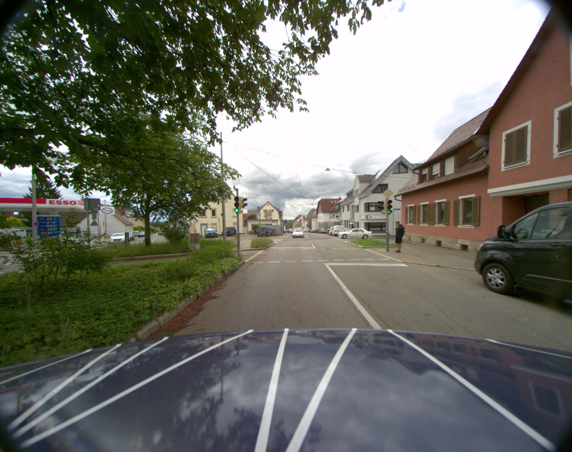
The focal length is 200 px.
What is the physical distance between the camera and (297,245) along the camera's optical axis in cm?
1675

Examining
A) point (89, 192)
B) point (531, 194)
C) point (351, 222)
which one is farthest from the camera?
point (351, 222)

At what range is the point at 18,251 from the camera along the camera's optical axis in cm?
416

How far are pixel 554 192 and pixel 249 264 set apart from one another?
11.5 meters

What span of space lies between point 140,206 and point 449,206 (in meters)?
18.8

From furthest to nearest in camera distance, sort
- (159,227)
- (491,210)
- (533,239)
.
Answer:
(159,227) → (491,210) → (533,239)

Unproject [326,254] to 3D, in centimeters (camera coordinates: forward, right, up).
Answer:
(1162, 230, -151)

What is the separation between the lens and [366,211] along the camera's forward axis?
30529 millimetres

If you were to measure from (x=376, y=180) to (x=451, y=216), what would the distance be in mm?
19112

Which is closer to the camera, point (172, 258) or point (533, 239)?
point (533, 239)

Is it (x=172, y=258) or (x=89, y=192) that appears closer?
(x=89, y=192)

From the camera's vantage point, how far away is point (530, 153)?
7.74m

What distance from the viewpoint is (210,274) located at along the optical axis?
5483 millimetres

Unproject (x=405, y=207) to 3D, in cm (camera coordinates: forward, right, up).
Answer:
(1858, 1093, 194)

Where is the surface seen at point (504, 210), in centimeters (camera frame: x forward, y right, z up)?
(908, 983, 79)

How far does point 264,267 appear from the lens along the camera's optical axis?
8047 millimetres

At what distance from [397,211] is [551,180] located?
23.6 m

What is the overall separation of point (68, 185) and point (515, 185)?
15.0m

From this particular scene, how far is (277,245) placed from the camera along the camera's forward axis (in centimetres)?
1760

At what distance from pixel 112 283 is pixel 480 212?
1540cm

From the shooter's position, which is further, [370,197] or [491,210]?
[370,197]

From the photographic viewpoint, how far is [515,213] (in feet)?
29.6

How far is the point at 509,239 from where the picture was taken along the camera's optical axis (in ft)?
13.8
